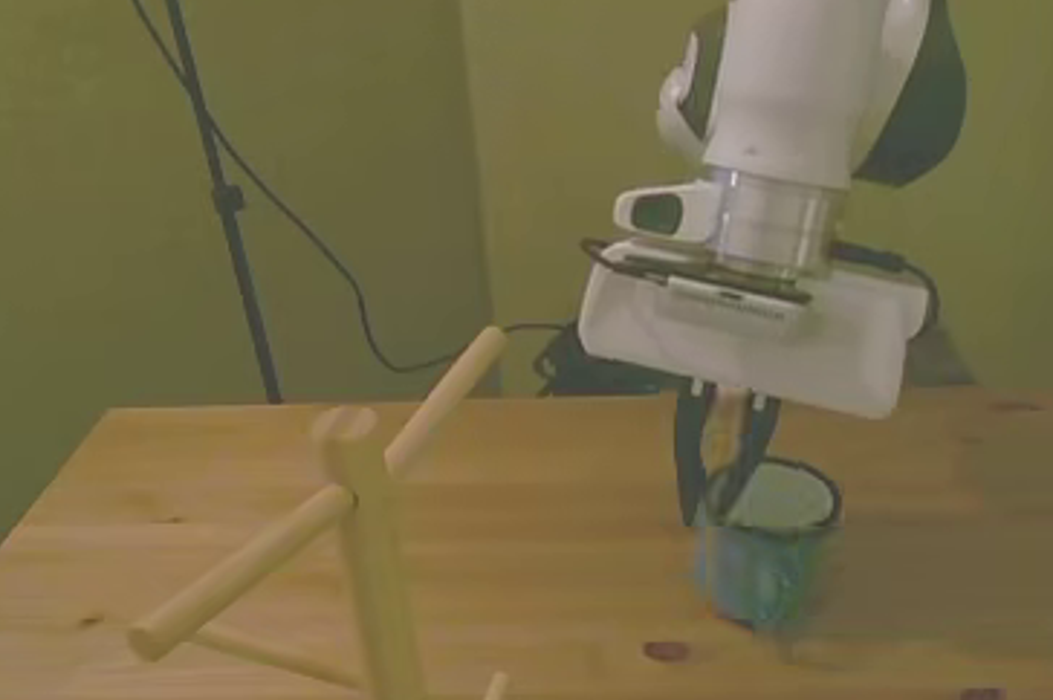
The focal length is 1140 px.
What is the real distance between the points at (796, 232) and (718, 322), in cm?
7.4
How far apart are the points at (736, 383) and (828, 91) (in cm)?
17.7
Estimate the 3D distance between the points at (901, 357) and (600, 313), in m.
0.182
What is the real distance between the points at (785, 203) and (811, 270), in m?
0.043
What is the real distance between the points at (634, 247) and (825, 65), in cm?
14.7
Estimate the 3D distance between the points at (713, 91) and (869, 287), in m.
0.149
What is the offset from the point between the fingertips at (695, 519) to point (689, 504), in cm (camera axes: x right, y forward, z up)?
-0.5, -1.3, 1.0
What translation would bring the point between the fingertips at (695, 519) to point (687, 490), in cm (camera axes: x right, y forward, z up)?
-0.7, -1.5, 1.9
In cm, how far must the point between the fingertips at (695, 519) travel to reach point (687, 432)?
6.1
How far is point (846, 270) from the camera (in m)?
0.662
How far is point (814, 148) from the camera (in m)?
0.621
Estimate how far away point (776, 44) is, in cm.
60.4
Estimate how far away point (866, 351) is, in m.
0.656
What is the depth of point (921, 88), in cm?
69.2
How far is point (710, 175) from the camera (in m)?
0.645
